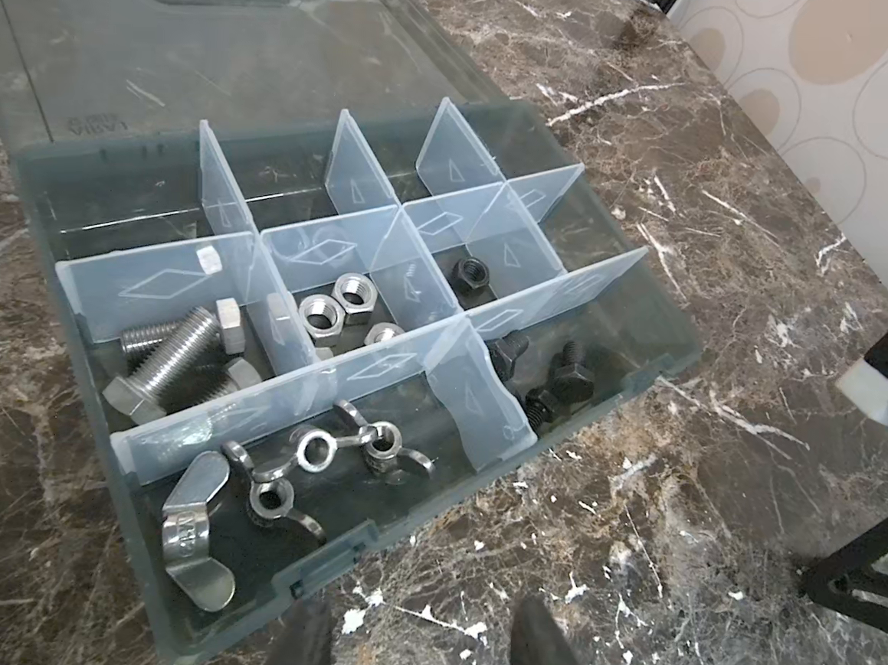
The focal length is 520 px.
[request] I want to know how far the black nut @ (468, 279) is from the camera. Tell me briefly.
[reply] 321 mm, roughly.
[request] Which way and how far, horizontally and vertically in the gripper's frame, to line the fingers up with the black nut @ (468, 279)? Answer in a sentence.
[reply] Move the gripper 31 mm to the right and 28 mm down.
